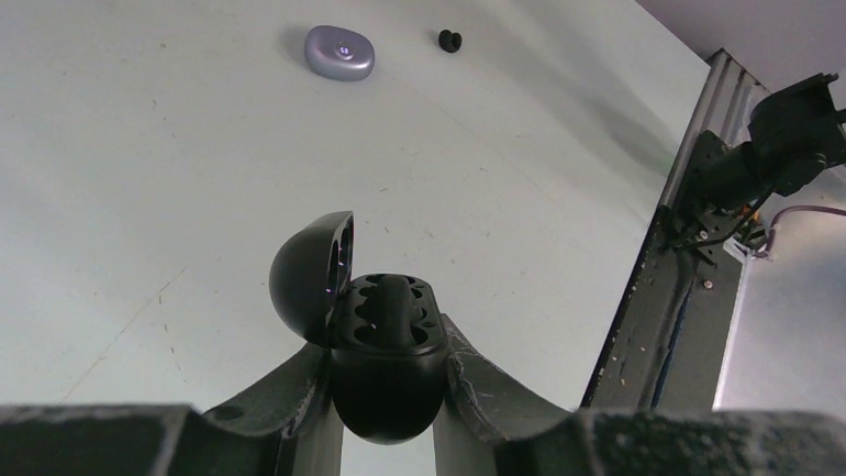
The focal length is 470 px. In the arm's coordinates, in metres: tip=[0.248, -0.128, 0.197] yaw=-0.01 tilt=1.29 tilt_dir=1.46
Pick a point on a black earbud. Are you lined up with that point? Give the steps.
Black earbud: at (451, 39)
Going straight down, the gripper lands at: (392, 325)
Gap right in the picture: about 0.126 m
Gap up in the picture: about 0.368 m
Picture right, in the arm's axes = (cos(yaw), sin(yaw)) = (cos(-0.01), sin(-0.01)) = (1.000, -0.010)
Picture up, in the arm's axes = (-sin(yaw), cos(yaw)) = (0.010, 1.000)
Move = gap right * picture right + gap up * picture up = 0.126 * (1.000, -0.010) + 0.368 * (0.010, 1.000) = (0.130, 0.367) m
New position = tip + move = (0.248, -0.128) + (0.130, 0.367) = (0.378, 0.239) m
Length of the move = sqrt(0.130^2 + 0.367^2) = 0.389 m
Lined up (within 0.02 m)? 0.389 >= 0.02, so no
